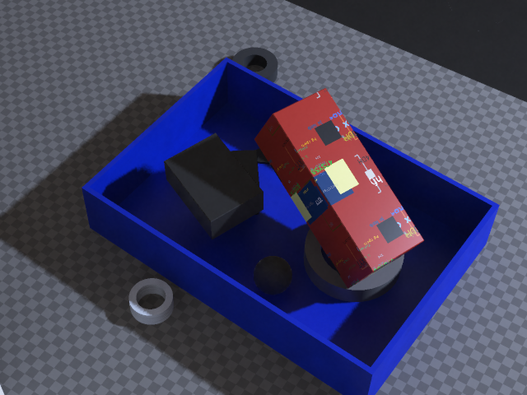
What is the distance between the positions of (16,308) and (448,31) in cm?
186.4

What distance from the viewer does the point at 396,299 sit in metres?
1.07

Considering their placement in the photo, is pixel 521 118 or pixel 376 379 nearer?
pixel 376 379

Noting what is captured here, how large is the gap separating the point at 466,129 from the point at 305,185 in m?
0.31

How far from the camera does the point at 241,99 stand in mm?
1231

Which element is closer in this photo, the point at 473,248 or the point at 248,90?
the point at 473,248

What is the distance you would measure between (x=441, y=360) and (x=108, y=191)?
1.366 feet

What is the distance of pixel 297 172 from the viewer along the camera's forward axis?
102.7cm

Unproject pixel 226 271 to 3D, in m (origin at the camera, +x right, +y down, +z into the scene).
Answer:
(-0.042, 0.083, 1.093)

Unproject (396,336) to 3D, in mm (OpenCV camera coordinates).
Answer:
(132, 138, 963)

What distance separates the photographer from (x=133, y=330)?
1.05 metres

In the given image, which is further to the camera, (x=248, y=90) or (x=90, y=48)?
(x=90, y=48)

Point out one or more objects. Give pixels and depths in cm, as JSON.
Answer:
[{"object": "ball", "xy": [272, 275], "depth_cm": 104.4}]

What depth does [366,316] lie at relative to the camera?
106.1 cm

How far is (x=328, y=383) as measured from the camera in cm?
101.0

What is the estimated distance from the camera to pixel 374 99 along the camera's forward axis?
1.27 meters

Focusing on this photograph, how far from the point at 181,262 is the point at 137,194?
15.4cm

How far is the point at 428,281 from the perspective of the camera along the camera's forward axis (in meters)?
1.09
